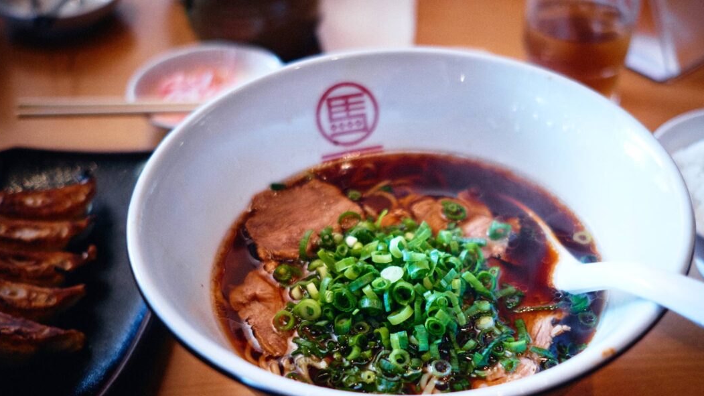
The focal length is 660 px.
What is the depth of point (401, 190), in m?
0.334
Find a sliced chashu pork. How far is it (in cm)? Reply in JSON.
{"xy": [295, 217], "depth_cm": 31.1}
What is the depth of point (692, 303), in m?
0.197
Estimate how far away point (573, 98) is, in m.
0.295
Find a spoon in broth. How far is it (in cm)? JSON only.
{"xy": [638, 283], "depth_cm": 21.4}
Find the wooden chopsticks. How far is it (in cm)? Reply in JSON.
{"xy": [96, 107], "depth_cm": 37.7}
